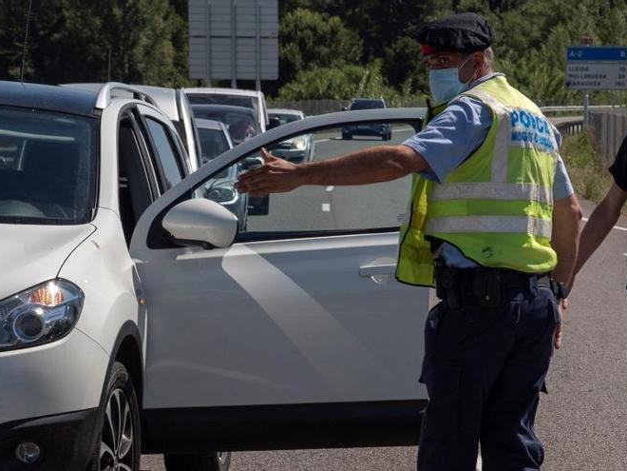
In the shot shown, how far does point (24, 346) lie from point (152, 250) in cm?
174

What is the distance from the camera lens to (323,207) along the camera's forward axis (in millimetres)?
9705

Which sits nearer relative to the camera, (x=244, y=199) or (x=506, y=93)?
(x=506, y=93)

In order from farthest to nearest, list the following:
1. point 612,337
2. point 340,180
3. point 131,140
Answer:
1. point 612,337
2. point 131,140
3. point 340,180

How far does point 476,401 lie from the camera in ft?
23.6

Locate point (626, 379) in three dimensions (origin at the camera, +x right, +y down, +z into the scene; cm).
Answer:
(196, 90, 1528)

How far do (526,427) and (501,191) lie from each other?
752mm

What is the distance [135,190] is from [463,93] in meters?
3.84

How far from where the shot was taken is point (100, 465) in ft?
25.8

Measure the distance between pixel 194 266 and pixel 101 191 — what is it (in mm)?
501

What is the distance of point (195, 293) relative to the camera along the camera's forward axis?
891 centimetres

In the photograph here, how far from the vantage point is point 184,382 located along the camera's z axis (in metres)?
8.95

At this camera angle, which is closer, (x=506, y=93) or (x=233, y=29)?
(x=506, y=93)

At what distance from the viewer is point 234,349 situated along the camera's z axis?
8893mm

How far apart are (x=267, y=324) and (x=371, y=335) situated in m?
0.38

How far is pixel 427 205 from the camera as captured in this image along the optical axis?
7271 mm

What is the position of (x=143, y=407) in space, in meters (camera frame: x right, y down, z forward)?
(-0.62, 0.63, 8.98)

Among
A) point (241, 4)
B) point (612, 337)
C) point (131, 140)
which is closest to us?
point (131, 140)

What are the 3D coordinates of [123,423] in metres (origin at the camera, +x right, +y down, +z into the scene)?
(-0.65, 0.64, 8.38)

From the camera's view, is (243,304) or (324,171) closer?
(324,171)

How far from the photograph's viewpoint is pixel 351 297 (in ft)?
29.3

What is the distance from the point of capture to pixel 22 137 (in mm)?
9745

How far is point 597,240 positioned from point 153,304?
1.94m
